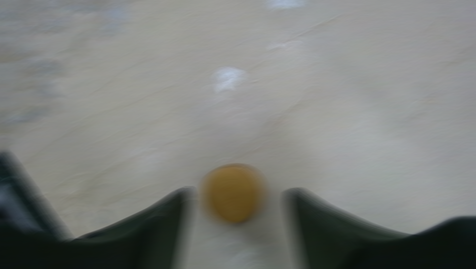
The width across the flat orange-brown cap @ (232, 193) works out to 0.04 meters.
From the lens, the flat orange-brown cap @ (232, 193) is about 0.16 meters away.
